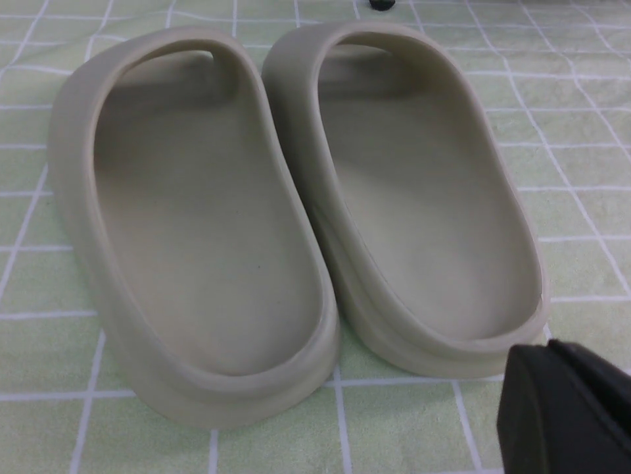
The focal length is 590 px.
estimated depth of the spot at 225,199 (metres) = 0.278
the spot at 609,302 → the spot at 125,435 length (metres) = 0.218
estimated 3D distance, the spot at 225,199 to the spot at 396,452 (metres) = 0.135
the spot at 501,243 depth value (metres) = 0.264
spatial distance the spot at 443,70 to the spot at 220,234 (metres) = 0.135
closer one (the spot at 125,435, the spot at 609,302) = spot at 125,435
the spot at 220,234 camera distance (metres) = 0.266
